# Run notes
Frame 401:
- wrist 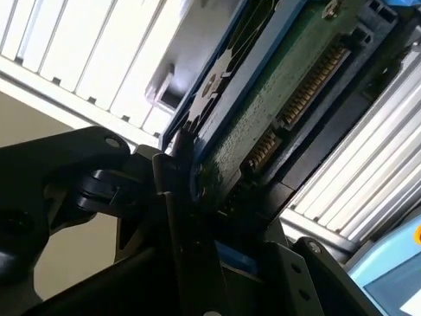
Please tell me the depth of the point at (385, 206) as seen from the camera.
Roughly 44.9 centimetres.
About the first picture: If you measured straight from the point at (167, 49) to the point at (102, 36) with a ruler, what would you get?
Approximately 6.6 centimetres.
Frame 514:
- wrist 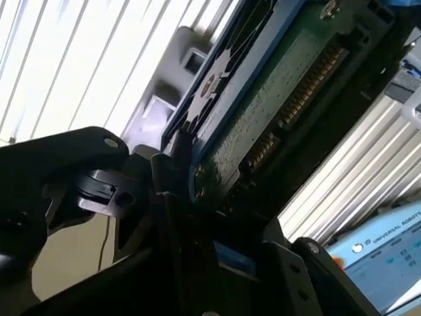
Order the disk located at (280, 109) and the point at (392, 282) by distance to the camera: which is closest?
The disk located at (280, 109) is closer.
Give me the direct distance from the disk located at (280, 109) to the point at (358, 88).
My estimate is 2.1 centimetres.
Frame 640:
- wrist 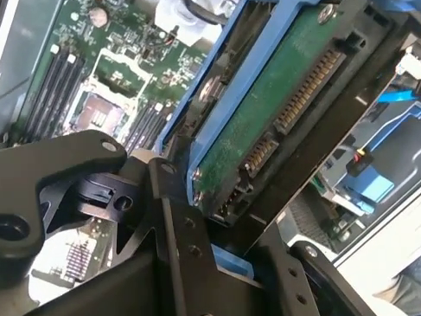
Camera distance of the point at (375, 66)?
About 8.9 centimetres from the camera.
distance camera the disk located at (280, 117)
It's roughly 9.9 centimetres from the lens.
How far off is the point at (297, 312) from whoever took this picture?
It's about 8.2 centimetres away.
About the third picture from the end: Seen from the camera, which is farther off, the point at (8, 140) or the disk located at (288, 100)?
The farther one is the point at (8, 140).
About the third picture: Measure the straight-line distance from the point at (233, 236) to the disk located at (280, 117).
Roughly 4.0 centimetres.
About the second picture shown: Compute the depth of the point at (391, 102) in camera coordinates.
The depth is 46.5 centimetres.
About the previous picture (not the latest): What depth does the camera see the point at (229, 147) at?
It's 11.6 centimetres away.
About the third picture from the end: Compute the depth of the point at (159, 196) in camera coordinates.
The point at (159, 196) sits about 10.1 centimetres away.
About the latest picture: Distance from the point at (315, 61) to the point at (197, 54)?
Around 35.6 centimetres, point to point.
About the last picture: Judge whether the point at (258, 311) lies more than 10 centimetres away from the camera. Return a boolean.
False
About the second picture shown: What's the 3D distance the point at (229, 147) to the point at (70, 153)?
Close to 5.0 centimetres.
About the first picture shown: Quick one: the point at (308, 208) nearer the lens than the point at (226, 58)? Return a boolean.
False
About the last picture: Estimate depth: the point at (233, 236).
Maybe 11.0 centimetres.
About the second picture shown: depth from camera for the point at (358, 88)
About 9.3 centimetres from the camera.
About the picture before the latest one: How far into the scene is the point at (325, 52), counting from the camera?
Looks like 9.3 centimetres.
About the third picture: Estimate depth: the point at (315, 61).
The depth is 9.4 centimetres.
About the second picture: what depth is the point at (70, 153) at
It's about 9.6 centimetres away.
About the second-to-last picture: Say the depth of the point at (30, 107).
It's 43.9 centimetres away.
